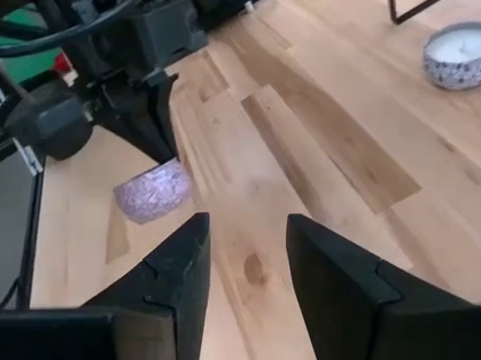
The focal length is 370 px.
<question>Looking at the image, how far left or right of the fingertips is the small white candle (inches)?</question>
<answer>That's 8.2in to the right.</answer>
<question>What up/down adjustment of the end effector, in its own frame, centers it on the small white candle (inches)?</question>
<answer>A correction of 1.6in up.</answer>
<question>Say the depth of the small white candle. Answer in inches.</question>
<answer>Close to 13.2in.</answer>
